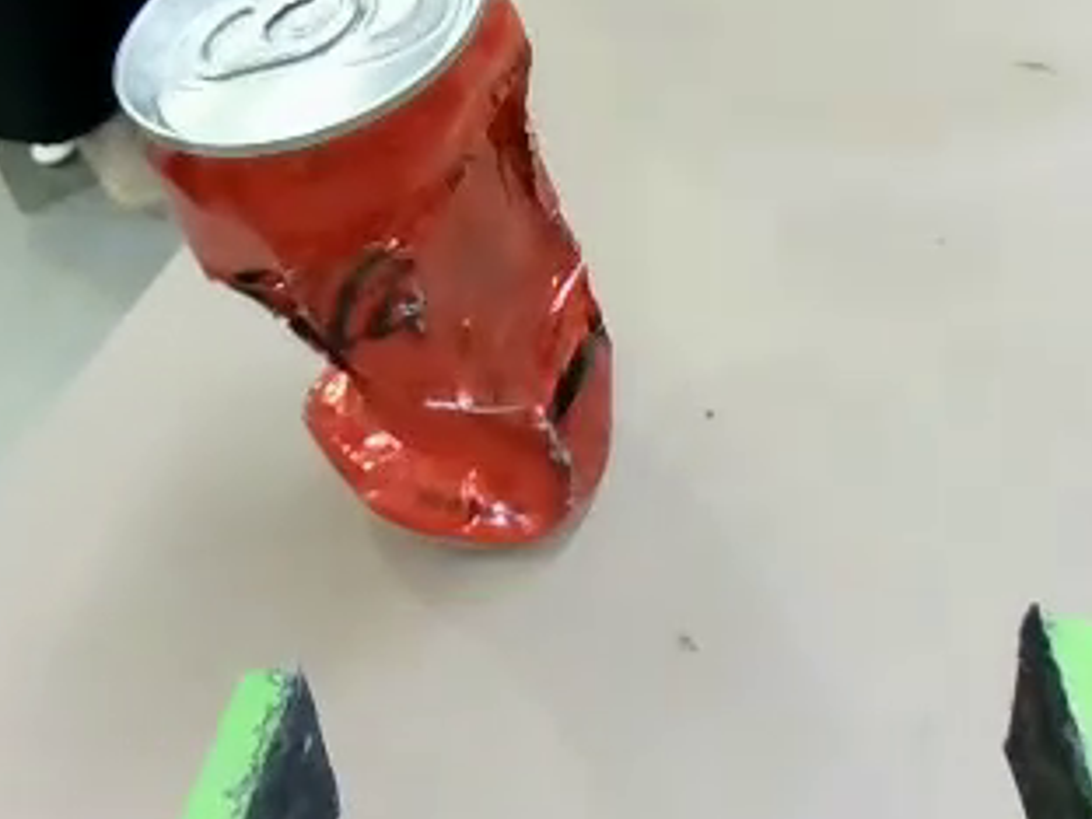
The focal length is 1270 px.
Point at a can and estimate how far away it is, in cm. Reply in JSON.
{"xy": [320, 82], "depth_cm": 15.1}
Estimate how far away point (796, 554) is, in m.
0.235
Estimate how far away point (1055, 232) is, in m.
0.277
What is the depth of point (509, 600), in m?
0.235
